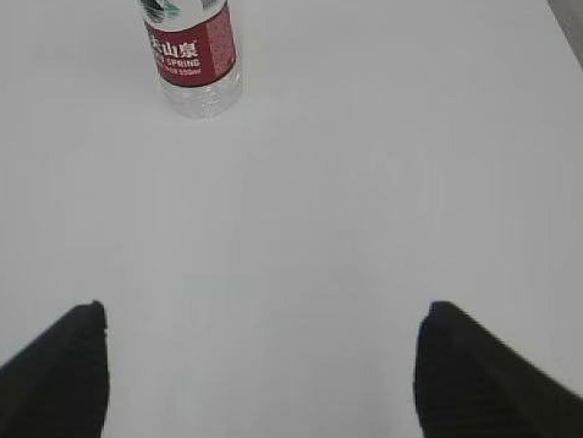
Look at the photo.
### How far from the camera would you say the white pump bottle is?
Not in the image.

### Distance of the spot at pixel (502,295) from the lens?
35 cm.

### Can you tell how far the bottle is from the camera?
37 cm.

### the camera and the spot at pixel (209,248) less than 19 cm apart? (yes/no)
No.

